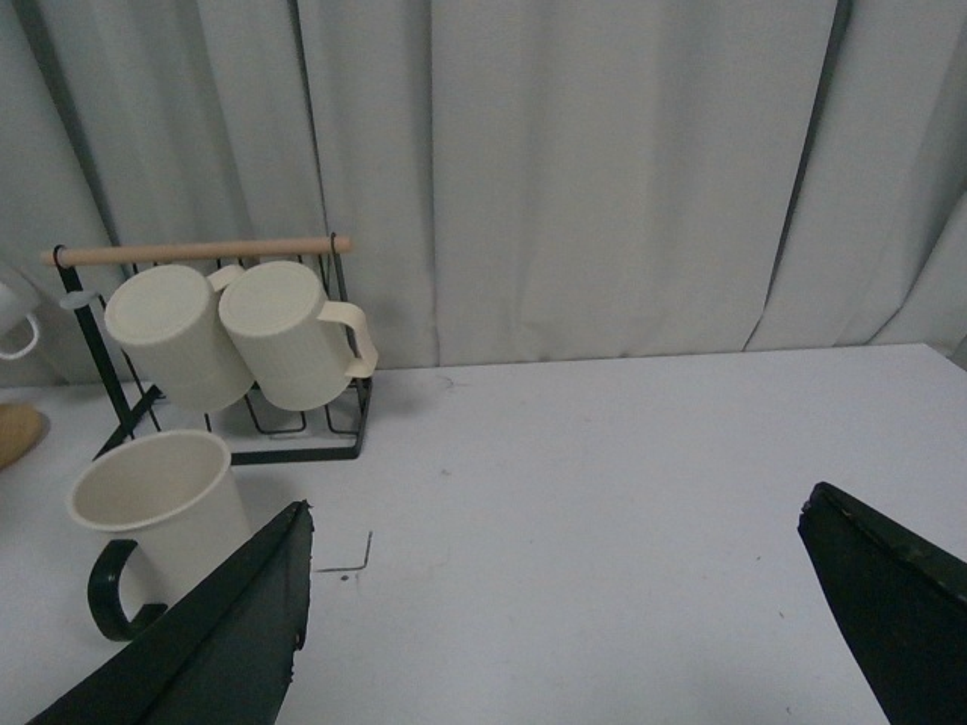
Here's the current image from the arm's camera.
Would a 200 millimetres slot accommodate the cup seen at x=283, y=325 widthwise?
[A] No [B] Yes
[B] Yes
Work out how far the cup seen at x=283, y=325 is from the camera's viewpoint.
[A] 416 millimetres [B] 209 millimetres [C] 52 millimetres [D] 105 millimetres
[A] 416 millimetres
